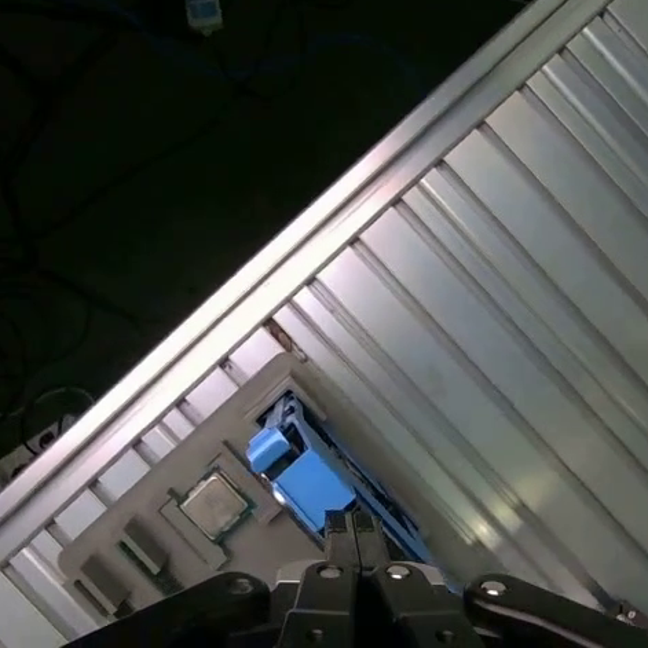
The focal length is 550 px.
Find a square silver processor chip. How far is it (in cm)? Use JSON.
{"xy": [213, 504], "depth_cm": 34.1}
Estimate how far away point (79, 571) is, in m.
0.33
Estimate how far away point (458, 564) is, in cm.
36.3
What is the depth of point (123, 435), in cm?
35.9
